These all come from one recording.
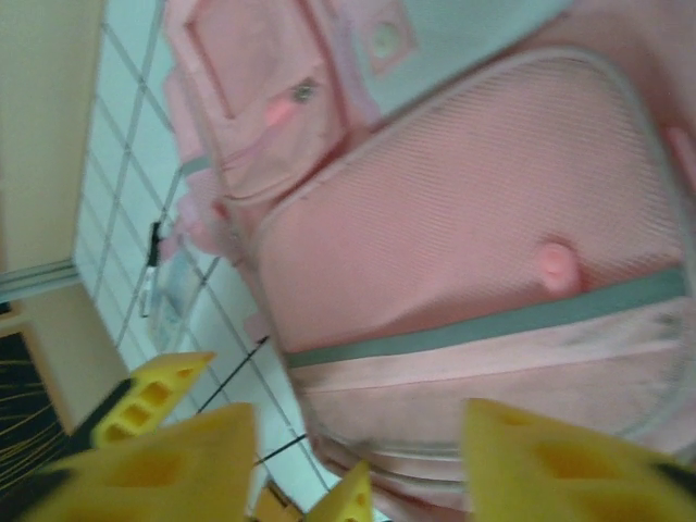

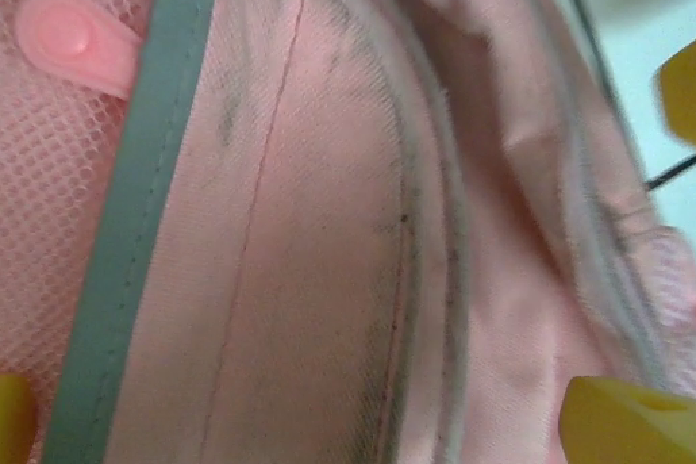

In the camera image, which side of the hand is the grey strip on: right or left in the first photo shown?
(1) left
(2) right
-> (2)
